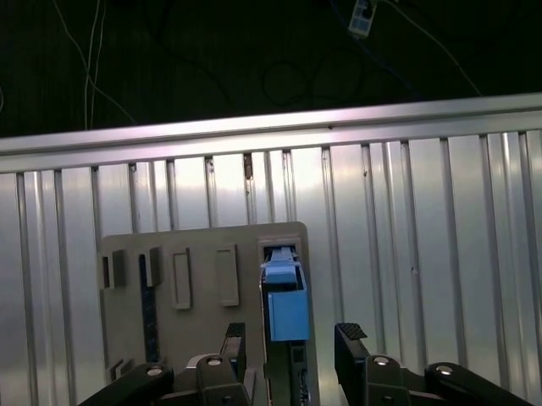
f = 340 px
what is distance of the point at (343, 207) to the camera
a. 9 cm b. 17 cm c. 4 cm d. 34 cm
d.
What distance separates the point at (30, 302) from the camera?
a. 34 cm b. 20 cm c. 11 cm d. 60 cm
a.
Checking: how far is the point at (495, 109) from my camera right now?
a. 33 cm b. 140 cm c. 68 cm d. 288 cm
a.
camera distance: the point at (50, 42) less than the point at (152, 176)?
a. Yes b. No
b.
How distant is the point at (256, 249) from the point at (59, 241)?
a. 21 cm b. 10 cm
a.
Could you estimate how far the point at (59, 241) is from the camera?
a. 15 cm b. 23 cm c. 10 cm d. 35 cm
d.
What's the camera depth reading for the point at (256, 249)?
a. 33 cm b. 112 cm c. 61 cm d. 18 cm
a.
